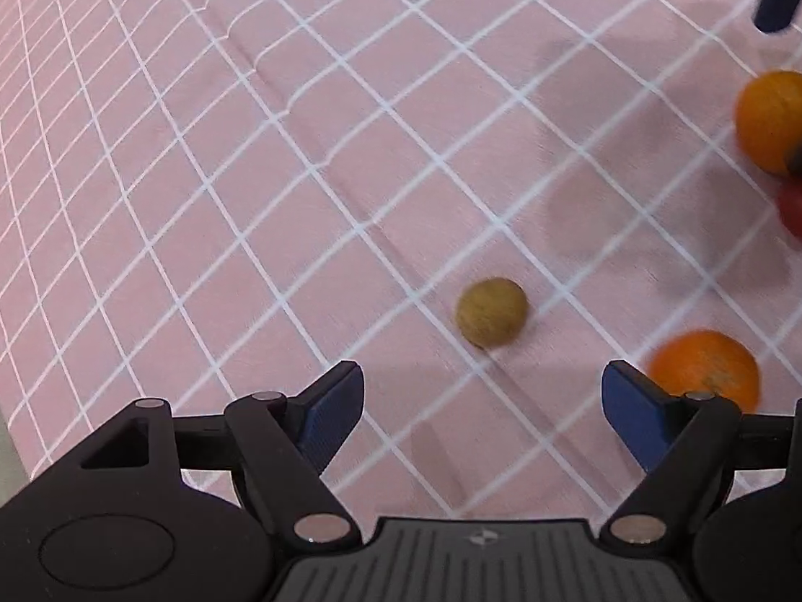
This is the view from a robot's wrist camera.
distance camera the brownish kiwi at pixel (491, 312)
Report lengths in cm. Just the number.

19.0

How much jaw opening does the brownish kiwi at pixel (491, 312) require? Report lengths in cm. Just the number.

2.5

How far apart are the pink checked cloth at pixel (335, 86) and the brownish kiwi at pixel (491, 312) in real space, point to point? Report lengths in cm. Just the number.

13.8

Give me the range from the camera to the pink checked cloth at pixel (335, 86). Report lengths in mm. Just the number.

248

